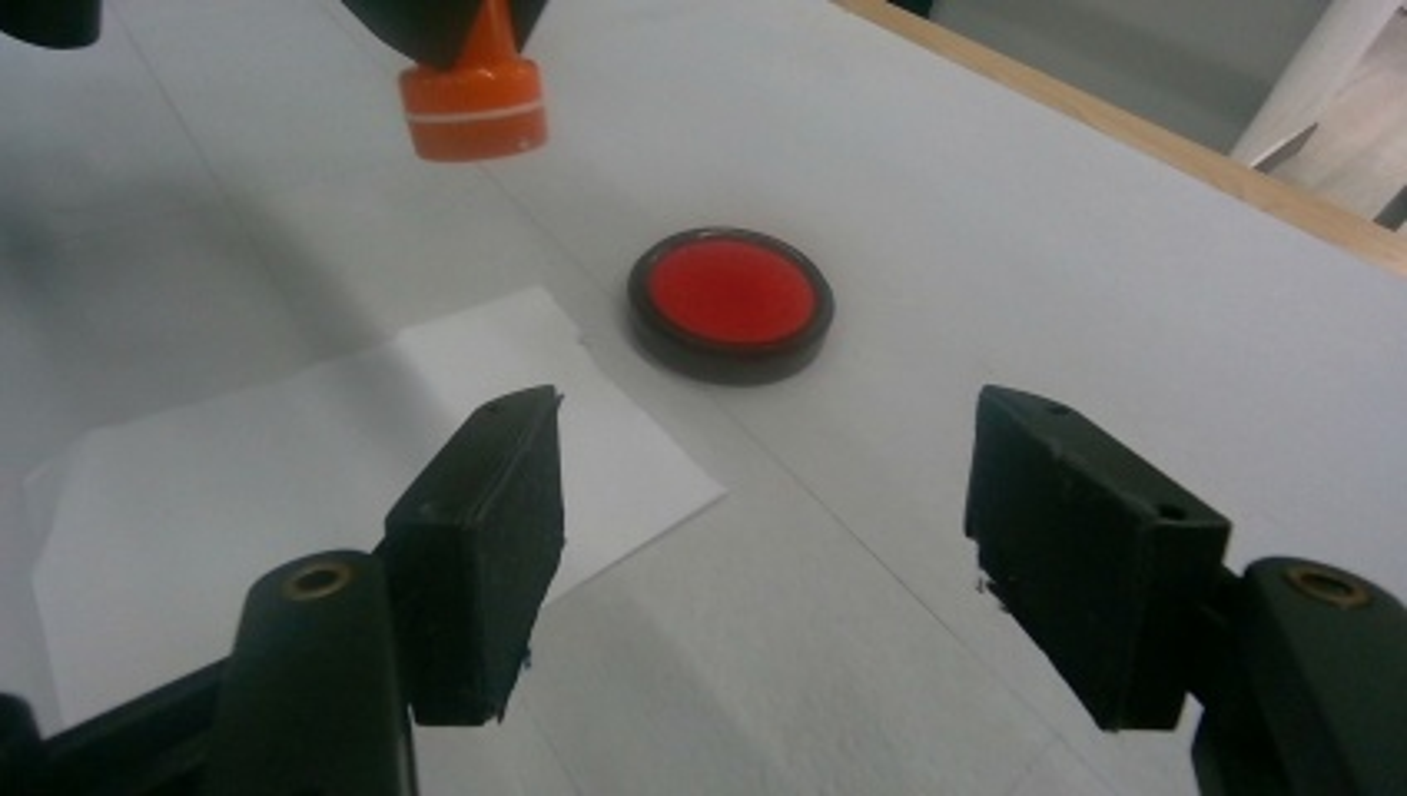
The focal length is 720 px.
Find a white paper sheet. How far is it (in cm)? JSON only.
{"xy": [257, 475], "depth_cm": 18.7}
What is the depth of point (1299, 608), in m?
0.060
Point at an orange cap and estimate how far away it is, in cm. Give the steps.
Pixel: (476, 114)
Edges: (403, 99), (536, 69)
Size in pixels = √((536 − 403)² + (99 − 69)²) = 136 px
True size ≈ 2.4 cm
Depth = focal length × true size / size in pixels = 720 × 2.4 / 136 = 12.7 cm
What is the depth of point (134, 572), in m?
0.166
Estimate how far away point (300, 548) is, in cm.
17.4
